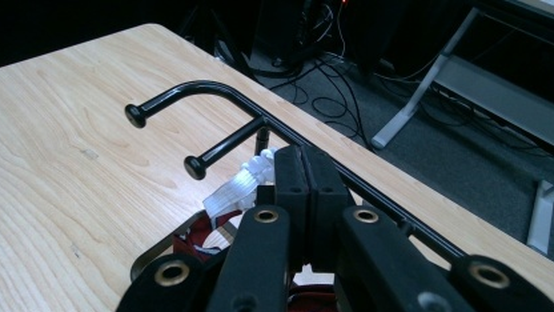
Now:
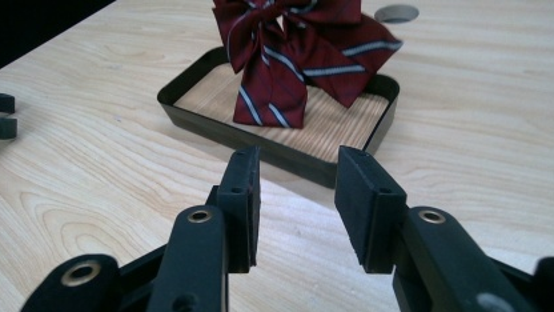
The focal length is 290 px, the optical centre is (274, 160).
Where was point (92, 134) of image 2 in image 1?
[40, 265]
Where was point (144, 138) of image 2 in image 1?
[101, 299]
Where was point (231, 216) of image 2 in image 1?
on the gripper
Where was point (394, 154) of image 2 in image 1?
out of view
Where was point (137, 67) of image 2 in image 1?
[115, 167]
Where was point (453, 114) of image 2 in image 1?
out of view
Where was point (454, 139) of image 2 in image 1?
out of view
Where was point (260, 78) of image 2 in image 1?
hidden
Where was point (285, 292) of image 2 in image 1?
out of view
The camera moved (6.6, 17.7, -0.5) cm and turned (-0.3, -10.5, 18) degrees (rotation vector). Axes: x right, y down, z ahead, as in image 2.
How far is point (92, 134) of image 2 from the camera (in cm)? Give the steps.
In image 1: (40, 265)
Lens distortion: small
With the camera's turn undone = (40, 265) rotated by (0.3, 10.5, -18) degrees = (154, 305)
Disparity in y = 305 − 134 = 171 px
Pixels from centre = 305 − 160 = 145 px
Depth = (focal length × move down − pixels from centre × move ahead) / disparity = (290 × 17.7 − 145 × (-0.5)) / 171 = (5133 − (-72.5)) / 171 = 5205.5 / 171 = 30.4 cm
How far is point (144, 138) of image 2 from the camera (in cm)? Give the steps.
In image 1: (101, 299)
Lens distortion: small
With the camera's turn undone = (101, 299) rotated by (0.3, 10.5, -18) degrees = (212, 323)
Disparity in y = 323 − 138 = 185 px
Pixels from centre = 323 − 160 = 163 px
Depth = (focal length × move down − pixels from centre × move ahead) / disparity = (290 × 17.7 − 163 × (-0.5)) / 185 = (5133 − (-81.5)) / 185 = 5214.5 / 185 = 28.2 cm
